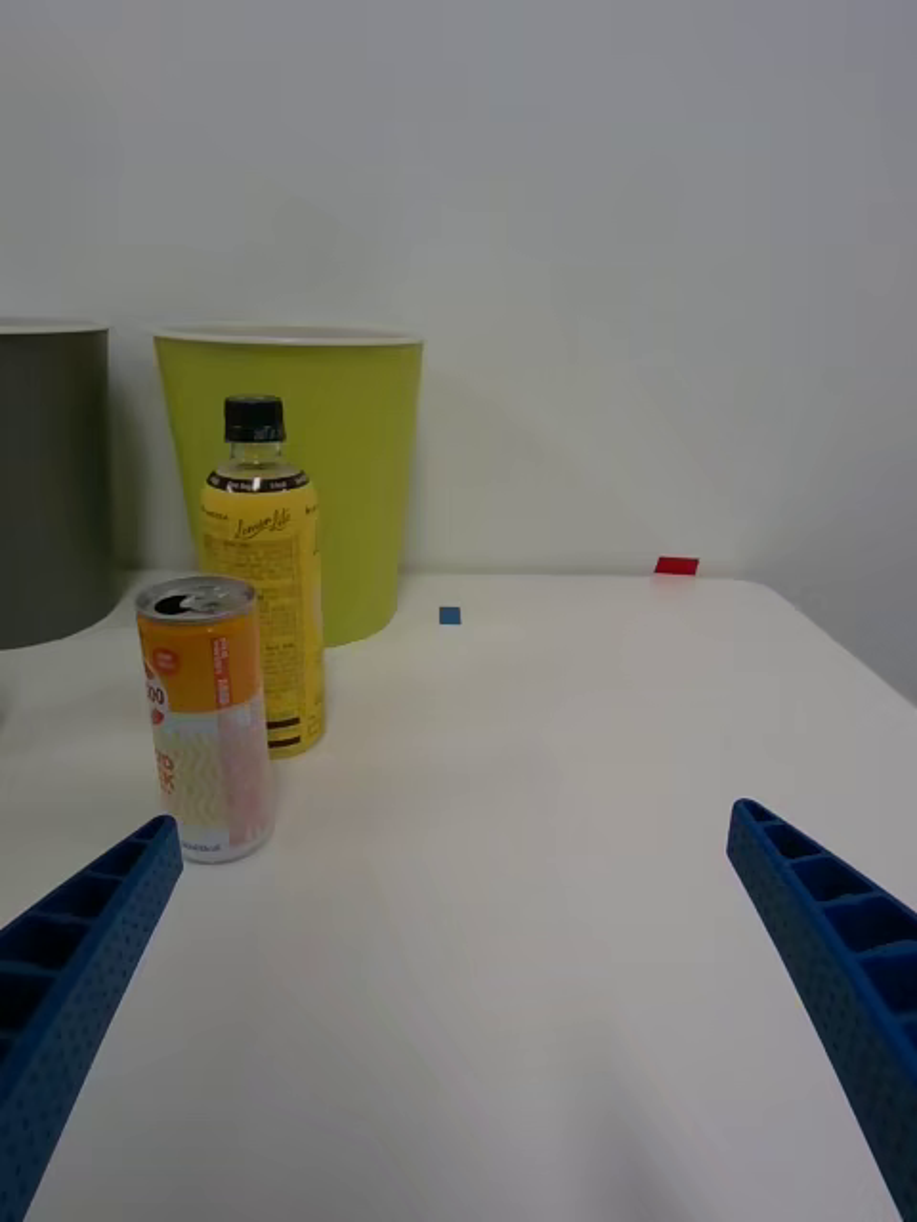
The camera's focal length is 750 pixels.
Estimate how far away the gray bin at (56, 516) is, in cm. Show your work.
Real span ≈ 23.0 cm
Opposite edges: (58, 321), (58, 636)
Span in the image = 636 - 321 = 315 px
Distance from the camera = focal length · real span / span in the image = 750 · 23.0 / 315 = 54.8 cm
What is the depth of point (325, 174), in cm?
59.1
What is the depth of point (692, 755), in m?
0.474
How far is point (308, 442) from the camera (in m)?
0.504
